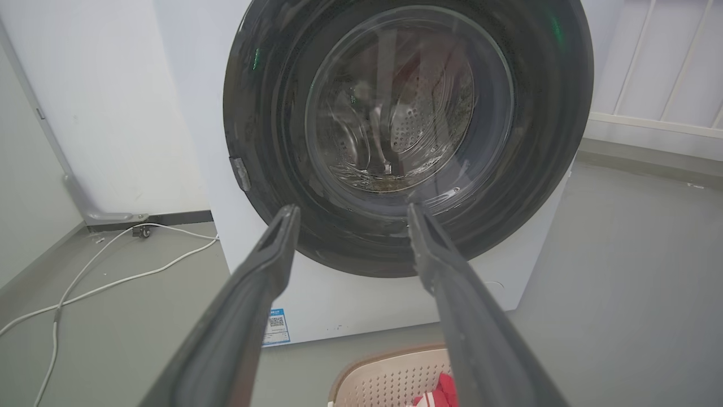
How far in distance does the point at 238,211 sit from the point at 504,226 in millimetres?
432

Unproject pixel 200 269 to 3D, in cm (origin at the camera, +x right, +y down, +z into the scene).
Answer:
(-50.9, 23.6, 87.4)

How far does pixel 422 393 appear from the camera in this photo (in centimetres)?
49.5

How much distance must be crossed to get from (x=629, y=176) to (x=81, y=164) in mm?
2257

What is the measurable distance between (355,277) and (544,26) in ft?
1.572

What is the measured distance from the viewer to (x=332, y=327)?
59.7 cm

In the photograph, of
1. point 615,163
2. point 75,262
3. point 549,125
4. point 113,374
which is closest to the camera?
point 549,125

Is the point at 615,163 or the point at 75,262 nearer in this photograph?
the point at 75,262

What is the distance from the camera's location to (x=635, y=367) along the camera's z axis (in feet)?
1.736

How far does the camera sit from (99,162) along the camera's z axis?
94.6cm

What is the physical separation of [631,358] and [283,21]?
87.8 cm

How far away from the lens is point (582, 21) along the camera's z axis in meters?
0.322

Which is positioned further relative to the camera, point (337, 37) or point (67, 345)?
point (67, 345)

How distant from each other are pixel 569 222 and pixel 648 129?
3.142ft

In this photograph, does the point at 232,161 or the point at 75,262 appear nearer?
the point at 232,161

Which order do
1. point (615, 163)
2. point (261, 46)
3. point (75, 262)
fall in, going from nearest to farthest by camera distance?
point (261, 46) < point (75, 262) < point (615, 163)

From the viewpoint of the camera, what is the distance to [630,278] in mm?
731

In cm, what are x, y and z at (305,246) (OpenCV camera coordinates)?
(-8.5, 8.0, 43.5)

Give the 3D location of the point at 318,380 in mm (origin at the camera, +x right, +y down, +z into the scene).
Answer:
(-86, 377, 560)

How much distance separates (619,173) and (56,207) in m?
2.295

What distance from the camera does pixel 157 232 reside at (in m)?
1.070

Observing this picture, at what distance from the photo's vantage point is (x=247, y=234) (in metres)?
0.445

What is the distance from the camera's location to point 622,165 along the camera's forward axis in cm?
135.2
